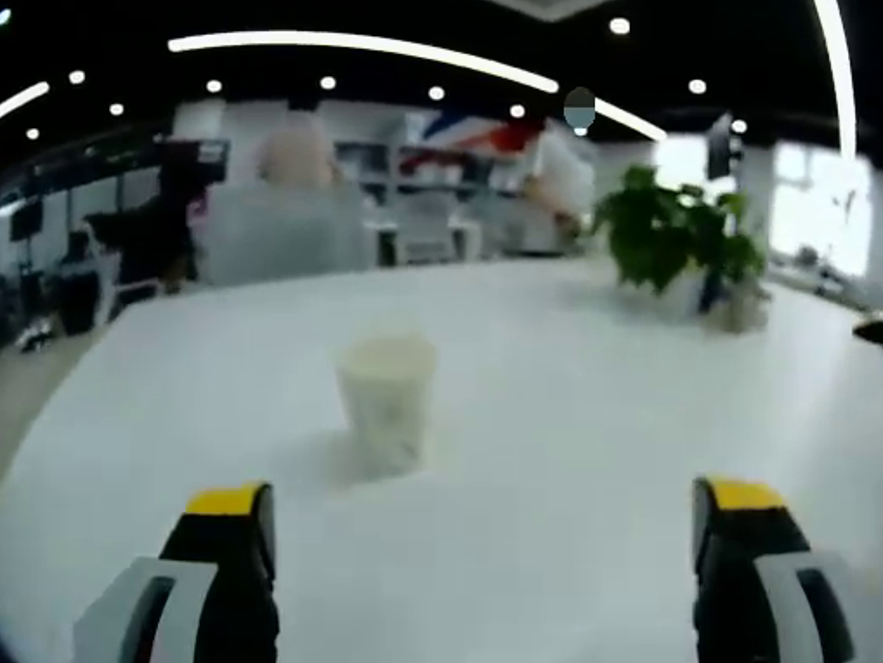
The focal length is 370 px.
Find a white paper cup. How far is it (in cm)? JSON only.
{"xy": [387, 370], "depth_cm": 23.5}
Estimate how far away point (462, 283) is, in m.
0.87
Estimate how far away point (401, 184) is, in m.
5.02
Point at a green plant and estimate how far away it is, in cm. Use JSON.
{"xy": [665, 231], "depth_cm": 58.3}
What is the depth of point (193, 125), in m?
3.16
